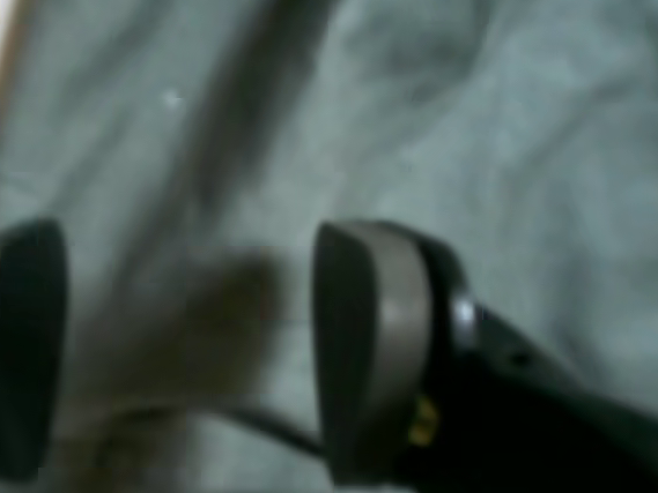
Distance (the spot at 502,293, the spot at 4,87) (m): 0.122
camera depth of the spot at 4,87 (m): 0.120
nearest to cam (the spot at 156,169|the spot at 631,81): spot at 156,169
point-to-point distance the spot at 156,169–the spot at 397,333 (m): 0.062
